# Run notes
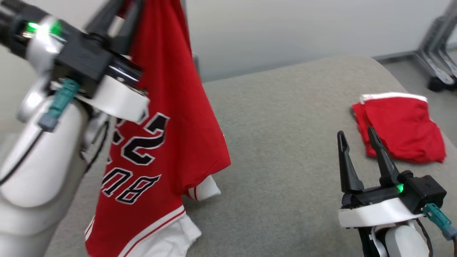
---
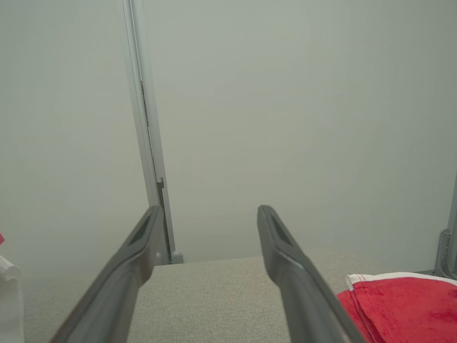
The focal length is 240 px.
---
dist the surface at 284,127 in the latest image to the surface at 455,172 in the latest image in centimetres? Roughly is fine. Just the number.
58
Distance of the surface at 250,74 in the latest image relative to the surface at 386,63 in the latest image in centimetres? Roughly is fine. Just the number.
39
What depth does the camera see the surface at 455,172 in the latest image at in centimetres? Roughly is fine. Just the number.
80
